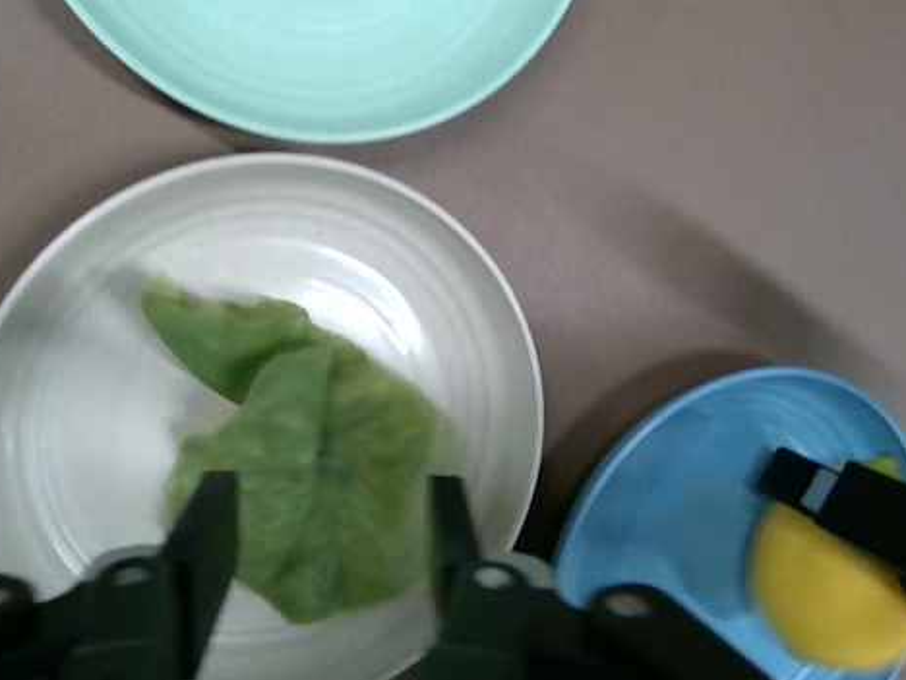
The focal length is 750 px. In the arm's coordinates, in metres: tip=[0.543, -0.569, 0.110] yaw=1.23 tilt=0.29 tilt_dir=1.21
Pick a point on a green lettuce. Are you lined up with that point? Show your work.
Green lettuce: pixel (308, 471)
Where the gripper would land: (269, 414)
Offset right in the picture ≈ 0.013 m
Offset up in the picture ≈ -0.023 m
Picture right, in the arm's axes = (cos(yaw), sin(yaw)) = (cos(1.23), sin(1.23)) = (0.334, 0.942)
Picture up, in the arm's axes = (-sin(yaw), cos(yaw)) = (-0.942, 0.334)
Move = offset right × picture right + offset up × picture up = 0.013 × (0.334, 0.942) + (-0.023) × (-0.942, 0.334) = (0.026, 0.005) m
Goal = tip + move = (0.543, -0.569) + (0.026, 0.005) = (0.569, -0.564) m
Distance to move = √(0.026² + 0.005²) = 0.026 m
Lined up (within 0.02 m)? 0.026 ≥ 0.02, so no
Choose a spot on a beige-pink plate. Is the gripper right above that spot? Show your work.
Beige-pink plate: pixel (62, 401)
Where the gripper would land: (269, 414)
Offset right in the picture ≈ -0.067 m
Offset up in the picture ≈ 0.008 m
Picture right, in the arm's axes = (cos(yaw), sin(yaw)) = (cos(1.23), sin(1.23)) = (0.334, 0.942)
Picture up, in the arm's axes = (-sin(yaw), cos(yaw)) = (-0.942, 0.334)
Move = offset right × picture right + offset up × picture up = -0.067 × (0.334, 0.942) + 0.008 × (-0.942, 0.334) = (-0.030, -0.060) m
Goal = tip + move = (0.543, -0.569) + (-0.030, -0.060) = (0.513, -0.629) m
Distance to move = √((-0.030)² + (-0.060)²) = 0.067 m
Lined up (within 0.02 m)? 0.067 ≥ 0.02, so no
